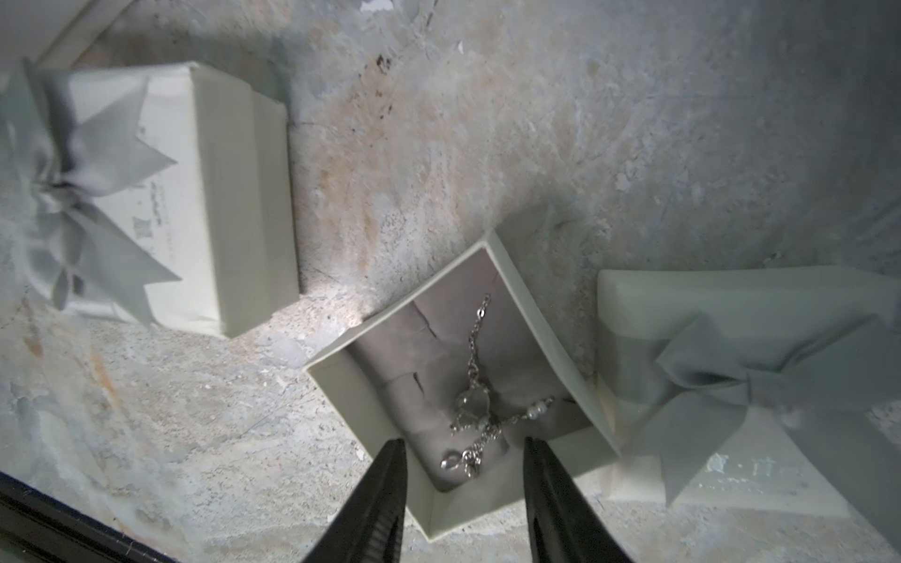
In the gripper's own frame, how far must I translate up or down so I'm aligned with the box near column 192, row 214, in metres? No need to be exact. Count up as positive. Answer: 0.06
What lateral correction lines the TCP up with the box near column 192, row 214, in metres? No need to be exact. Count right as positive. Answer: -0.08
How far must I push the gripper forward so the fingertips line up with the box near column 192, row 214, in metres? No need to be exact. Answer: 0.03
